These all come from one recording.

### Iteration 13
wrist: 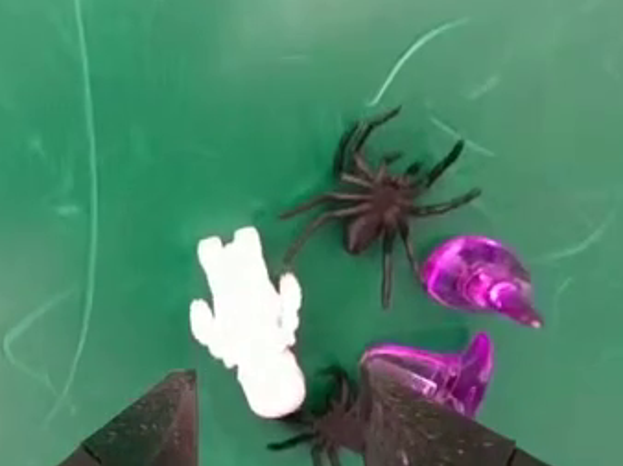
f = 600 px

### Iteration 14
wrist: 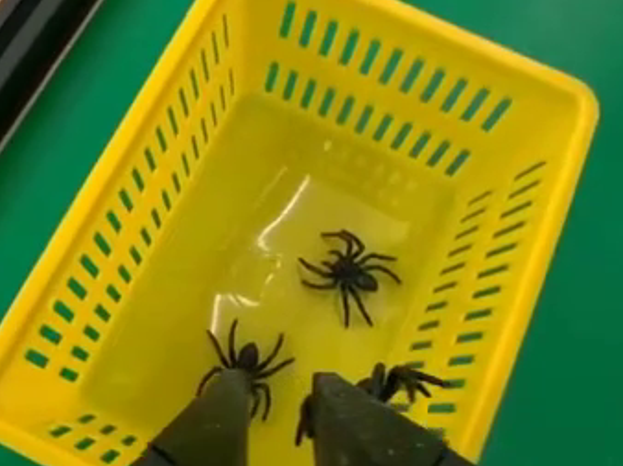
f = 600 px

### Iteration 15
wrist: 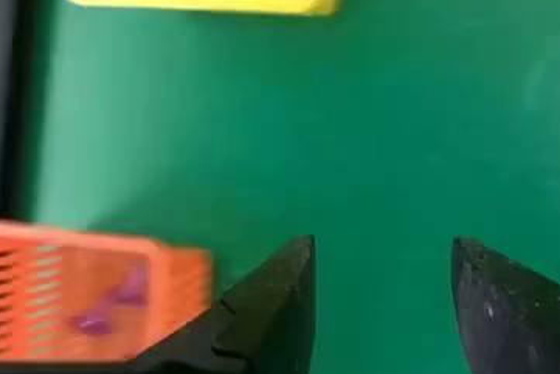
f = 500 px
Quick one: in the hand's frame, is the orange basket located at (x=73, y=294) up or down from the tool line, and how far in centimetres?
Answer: It's 10.0 cm down.
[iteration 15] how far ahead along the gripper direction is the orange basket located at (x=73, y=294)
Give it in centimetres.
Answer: About 13.5 cm, forward only.
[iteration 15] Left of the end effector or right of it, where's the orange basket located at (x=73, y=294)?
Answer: My answer: left.
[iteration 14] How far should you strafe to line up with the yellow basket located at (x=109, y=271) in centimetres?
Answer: Probably 4.4 cm to the left.
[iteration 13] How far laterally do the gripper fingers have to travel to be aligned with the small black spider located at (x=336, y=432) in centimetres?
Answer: 1.3 cm to the right to line up with the small black spider located at (x=336, y=432).
